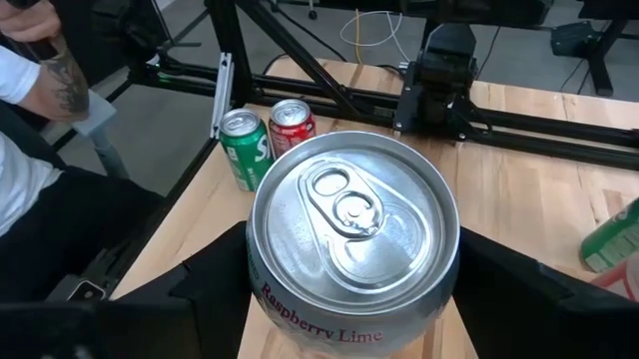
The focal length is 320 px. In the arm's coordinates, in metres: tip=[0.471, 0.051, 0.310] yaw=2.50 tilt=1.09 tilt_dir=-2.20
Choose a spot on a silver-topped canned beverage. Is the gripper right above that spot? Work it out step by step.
Silver-topped canned beverage: pixel (351, 215)
Where the gripper would land: (356, 234)
Gap right in the picture ≈ -0.003 m
Gap up in the picture ≈ -0.010 m (measured in the arm's xy plane; from this camera angle, the point appears above the landing spot)
Picture right, in the arm's axes = (cos(yaw), sin(yaw)) = (cos(2.50), sin(2.50)) = (-0.801, 0.598)
Picture up, in the arm's axes = (-sin(yaw), cos(yaw)) = (-0.598, -0.801)
Move = gap right * picture right + gap up * picture up = -0.003 * (-0.801, 0.598) + (-0.010) * (-0.598, -0.801) = (0.008, 0.006) m
Target = tip + move = (0.471, 0.051) + (0.008, 0.006) = (0.479, 0.057) m
Length of the move = sqrt(0.008^2 + 0.006^2) = 0.010 m
Lined up (within 0.02 m)? 0.010 < 0.02, so yes
